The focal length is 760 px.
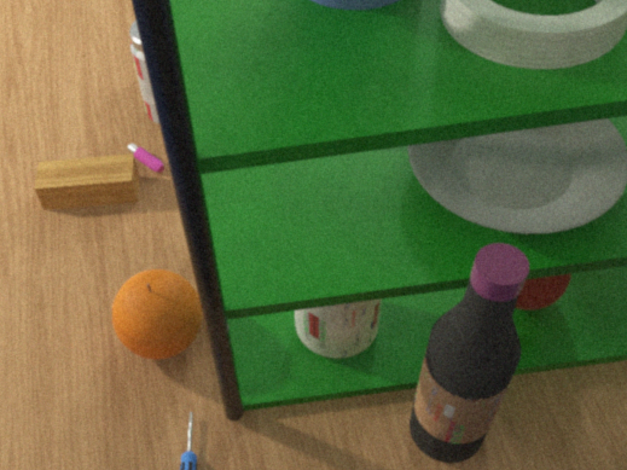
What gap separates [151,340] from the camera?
2.037 ft

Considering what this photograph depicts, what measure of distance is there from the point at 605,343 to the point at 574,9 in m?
0.317

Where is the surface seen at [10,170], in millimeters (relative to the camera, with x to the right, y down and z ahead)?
(-338, -72, 815)

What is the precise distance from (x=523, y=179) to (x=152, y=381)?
35.0 cm

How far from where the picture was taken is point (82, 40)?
0.954 meters

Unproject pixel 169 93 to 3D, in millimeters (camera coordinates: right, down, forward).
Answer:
(-67, -66, 348)

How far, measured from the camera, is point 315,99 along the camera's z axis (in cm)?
42.2

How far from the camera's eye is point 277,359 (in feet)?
2.156

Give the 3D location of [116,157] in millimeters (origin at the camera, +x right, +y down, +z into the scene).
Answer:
(-207, -81, 778)

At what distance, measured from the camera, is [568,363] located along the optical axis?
65.9 centimetres

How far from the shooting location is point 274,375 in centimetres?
64.8

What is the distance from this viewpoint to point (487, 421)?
0.562 metres

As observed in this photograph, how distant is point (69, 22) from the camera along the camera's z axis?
97.8 cm

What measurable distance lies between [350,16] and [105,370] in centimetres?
38.3

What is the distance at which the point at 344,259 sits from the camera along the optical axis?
539 mm
